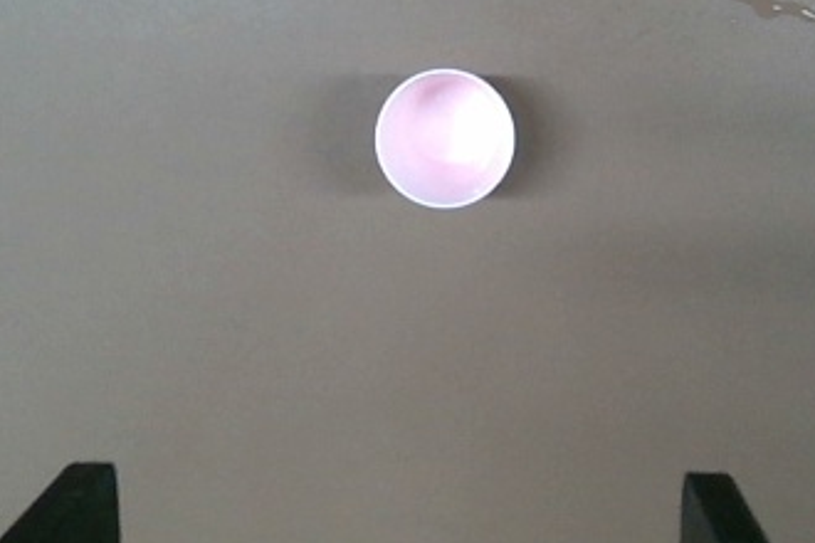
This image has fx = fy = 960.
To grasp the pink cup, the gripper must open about 0.085 metres.
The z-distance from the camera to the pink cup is 0.606 metres.
